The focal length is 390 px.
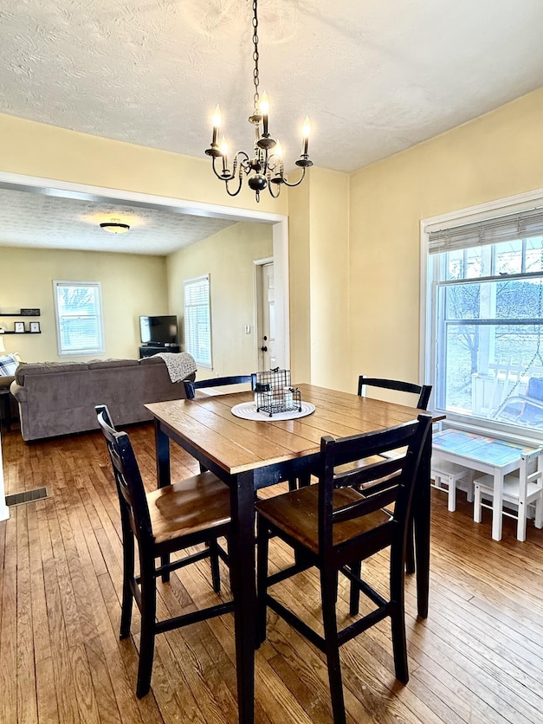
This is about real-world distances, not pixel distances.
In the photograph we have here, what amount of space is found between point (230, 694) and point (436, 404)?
2513mm

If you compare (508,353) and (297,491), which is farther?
(508,353)

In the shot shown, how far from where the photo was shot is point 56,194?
2.86m

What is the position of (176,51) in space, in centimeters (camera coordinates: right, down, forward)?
(-49, -159, 198)

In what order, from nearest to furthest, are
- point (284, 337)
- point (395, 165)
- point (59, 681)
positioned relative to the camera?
1. point (59, 681)
2. point (395, 165)
3. point (284, 337)

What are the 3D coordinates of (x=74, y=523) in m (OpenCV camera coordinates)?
(-1.33, 1.09, 2.65)

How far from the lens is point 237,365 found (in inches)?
238

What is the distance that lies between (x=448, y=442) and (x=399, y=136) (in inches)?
91.4

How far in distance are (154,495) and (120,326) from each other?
7087 millimetres

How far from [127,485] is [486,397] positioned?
2588 millimetres

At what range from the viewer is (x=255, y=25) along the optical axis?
173 centimetres

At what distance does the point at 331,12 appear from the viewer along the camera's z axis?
68.9 inches

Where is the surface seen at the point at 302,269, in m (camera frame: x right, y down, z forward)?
(0.30, -0.88, 3.70)

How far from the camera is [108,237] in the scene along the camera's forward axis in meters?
6.57

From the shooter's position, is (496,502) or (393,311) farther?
(393,311)

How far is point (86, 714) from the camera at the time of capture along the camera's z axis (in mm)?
1339

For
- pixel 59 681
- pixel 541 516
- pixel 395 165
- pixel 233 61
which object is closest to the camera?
pixel 59 681

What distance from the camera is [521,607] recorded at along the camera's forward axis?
1786 millimetres

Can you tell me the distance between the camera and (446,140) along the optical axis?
9.54ft

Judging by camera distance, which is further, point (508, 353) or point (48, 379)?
point (48, 379)

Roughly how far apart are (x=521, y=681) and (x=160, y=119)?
3511 millimetres

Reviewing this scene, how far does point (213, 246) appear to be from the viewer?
645cm

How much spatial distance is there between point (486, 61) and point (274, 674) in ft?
10.2
